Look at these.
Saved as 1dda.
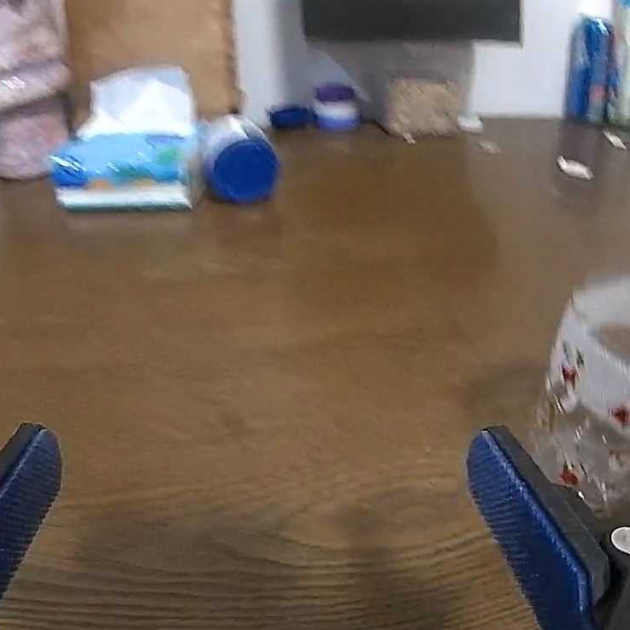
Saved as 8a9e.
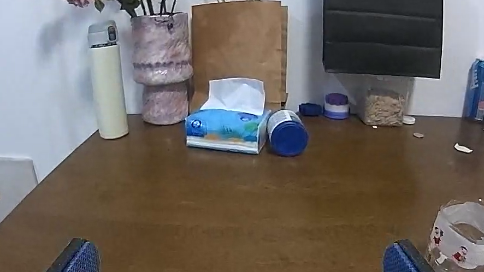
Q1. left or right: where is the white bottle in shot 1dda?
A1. right

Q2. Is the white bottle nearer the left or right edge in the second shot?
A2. left

